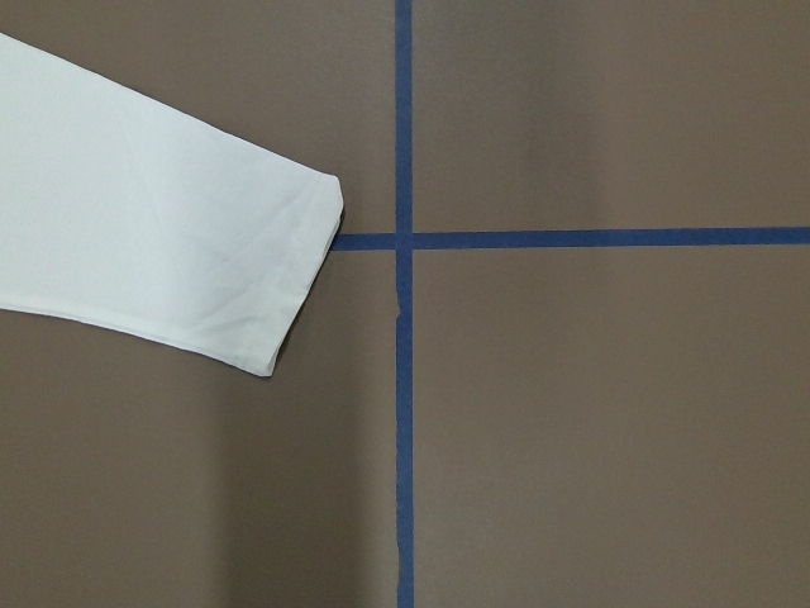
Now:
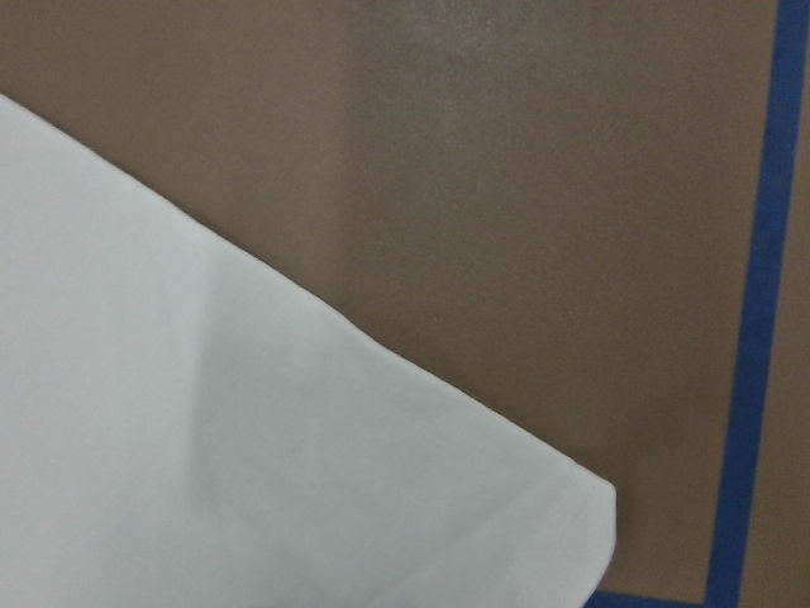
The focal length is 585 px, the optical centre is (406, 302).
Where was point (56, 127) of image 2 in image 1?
[56, 53]
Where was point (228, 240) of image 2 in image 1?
[145, 94]
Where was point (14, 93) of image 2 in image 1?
[34, 40]
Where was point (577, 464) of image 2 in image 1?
[325, 174]
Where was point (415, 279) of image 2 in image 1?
[237, 98]
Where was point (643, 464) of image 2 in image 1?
[357, 170]
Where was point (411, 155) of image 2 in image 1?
[227, 39]
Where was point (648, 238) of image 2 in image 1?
[346, 61]
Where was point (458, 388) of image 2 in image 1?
[264, 147]
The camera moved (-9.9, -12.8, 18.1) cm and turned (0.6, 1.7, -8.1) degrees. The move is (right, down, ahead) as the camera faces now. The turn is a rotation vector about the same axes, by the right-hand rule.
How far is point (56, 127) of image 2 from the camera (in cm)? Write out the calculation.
In image 1: (56, 53)
Lens distortion: small
Corrected for the turn = (56, 53) rotated by (-0.6, -1.7, 8.1) degrees = (73, 7)
Shift in y = 7 - 127 = -120 px
Pixels from centre = 7 - 302 = -295 px
Depth = (focal length * move down - pixels from centre * move ahead) / shift = (585 * (-12.8) - (-295) * 18.1) / (-120) = (-7488 - (-5339.5)) / (-120) = -2148.5 / (-120) = 17.9 cm
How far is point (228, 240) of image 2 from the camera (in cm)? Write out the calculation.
In image 1: (145, 94)
Lens distortion: small
Corrected for the turn = (145, 94) rotated by (-0.6, -1.7, 8.1) degrees = (157, 62)
Shift in y = 62 - 240 = -178 px
Pixels from centre = 62 - 302 = -240 px
Depth = (focal length * move down - pixels from centre * move ahead) / shift = (585 * (-12.8) - (-240) * 18.1) / (-178) = (-7488 - (-4344)) / (-178) = -3144 / (-178) = 17.7 cm
